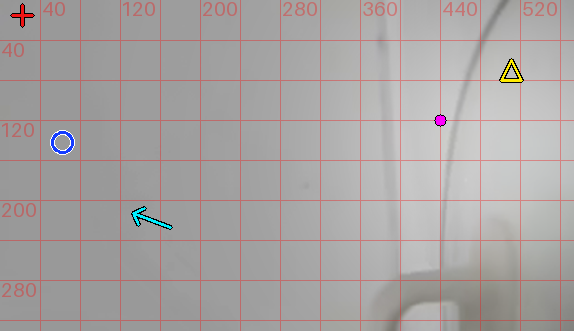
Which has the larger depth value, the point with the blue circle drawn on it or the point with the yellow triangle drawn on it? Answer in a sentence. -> The point with the blue circle drawn on it is further.
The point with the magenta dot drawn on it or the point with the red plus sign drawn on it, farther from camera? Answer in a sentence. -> I'd go with the point with the red plus sign drawn on it.
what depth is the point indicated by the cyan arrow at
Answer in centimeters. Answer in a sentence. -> I'd estimate 48.3 centimetres.
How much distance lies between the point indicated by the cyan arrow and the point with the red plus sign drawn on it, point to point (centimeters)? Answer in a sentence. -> It comes to 16.5 centimetres.
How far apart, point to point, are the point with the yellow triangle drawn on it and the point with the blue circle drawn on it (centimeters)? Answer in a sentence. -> I'd say 35.3 centimetres.
